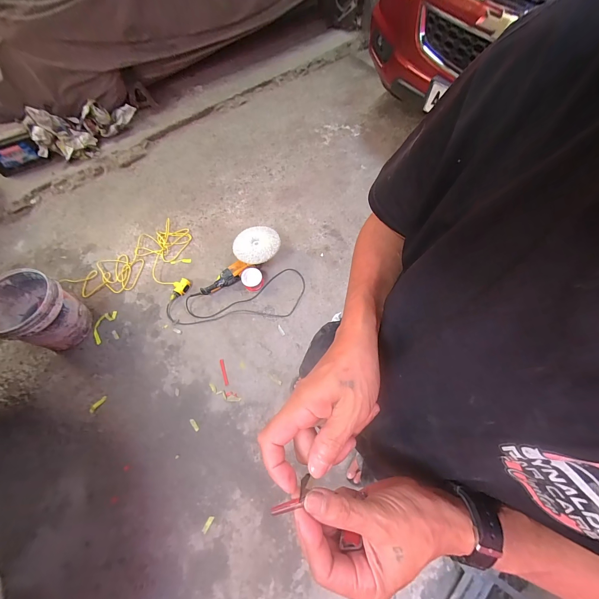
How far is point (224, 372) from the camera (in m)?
1.345
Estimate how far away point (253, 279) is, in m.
1.444
